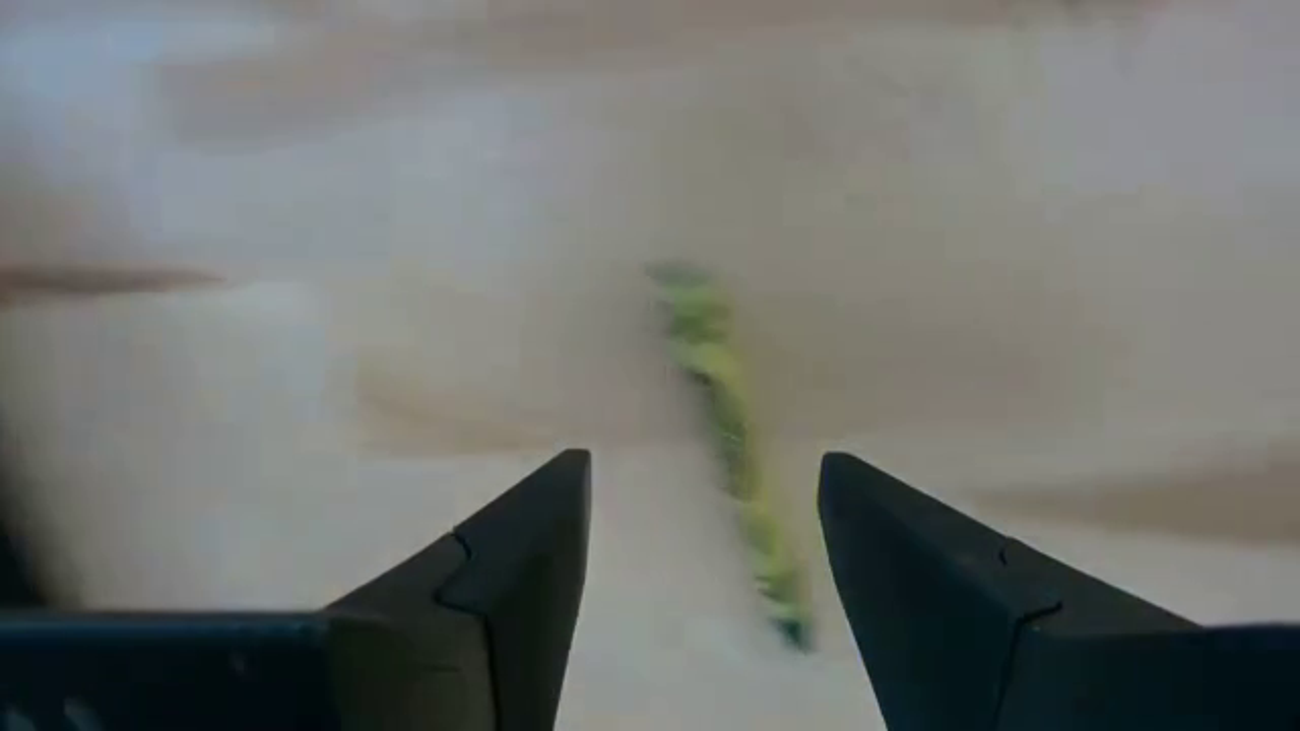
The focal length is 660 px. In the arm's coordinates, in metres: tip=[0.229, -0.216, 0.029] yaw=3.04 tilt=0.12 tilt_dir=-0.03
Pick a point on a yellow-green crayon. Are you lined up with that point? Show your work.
Yellow-green crayon: at (726, 439)
Where the gripper would land: (721, 406)
Error right in the image ≈ 0.002 m
Error up in the image ≈ -0.008 m
Image right, in the arm's axes = (cos(yaw), sin(yaw)) = (cos(3.04), sin(3.04)) = (-0.995, 0.101)
Image up, in the arm's axes = (-sin(yaw), cos(yaw)) = (-0.101, -0.995)
Move = error right × image right + error up × image up = 0.002 × (-0.995, 0.101) + (-0.008) × (-0.101, -0.995) = (-0.001, 0.008) m
Target = tip + move = (0.229, -0.216) + (-0.001, 0.008) = (0.228, -0.208) m
Length of the move = √((-0.001)² + 0.008²) = 0.008 m
Lined up (within 0.02 m)? 0.008 < 0.02, so yes
